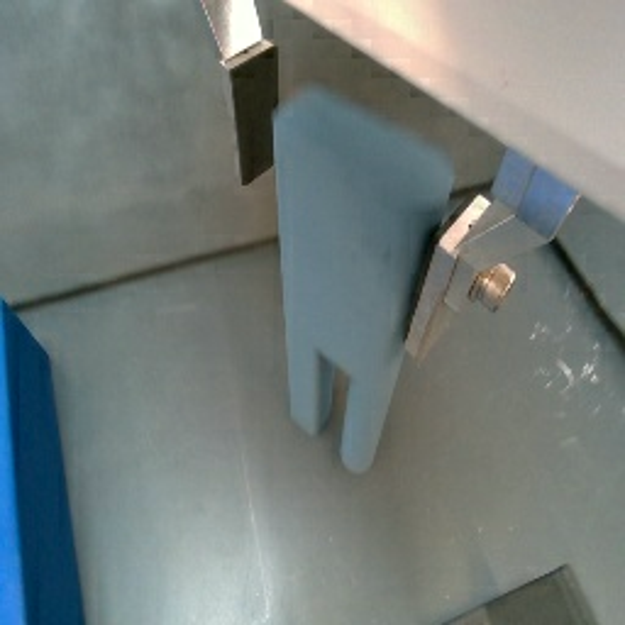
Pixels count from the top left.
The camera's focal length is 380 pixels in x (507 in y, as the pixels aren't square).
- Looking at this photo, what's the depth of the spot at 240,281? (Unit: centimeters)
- 27.8cm
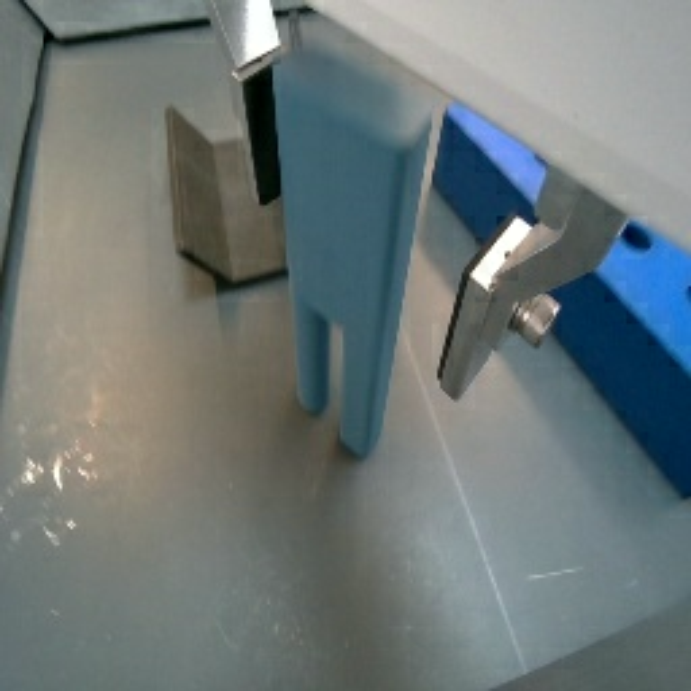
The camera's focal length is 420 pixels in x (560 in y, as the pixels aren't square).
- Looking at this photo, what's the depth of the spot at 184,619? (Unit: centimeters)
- 19.6cm
